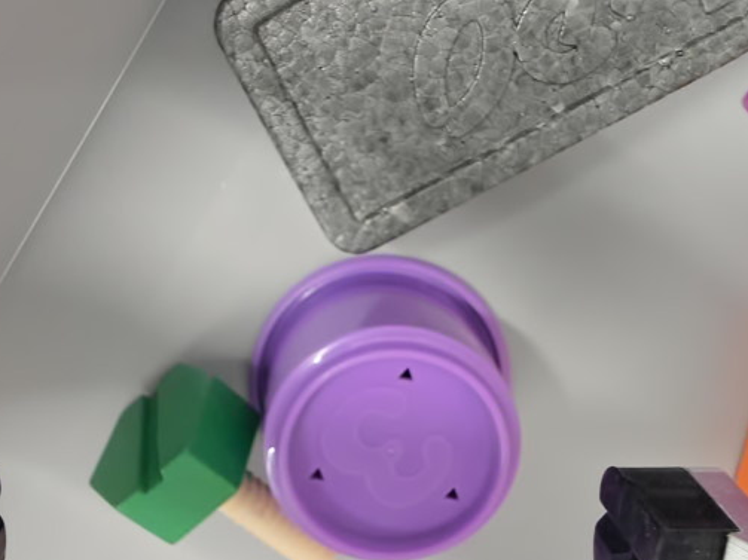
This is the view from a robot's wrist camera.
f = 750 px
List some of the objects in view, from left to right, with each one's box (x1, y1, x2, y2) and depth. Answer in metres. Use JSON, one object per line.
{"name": "green wooden block", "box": [92, 365, 259, 542], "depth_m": 0.144}
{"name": "purple plastic cup", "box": [251, 257, 520, 560], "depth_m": 0.138}

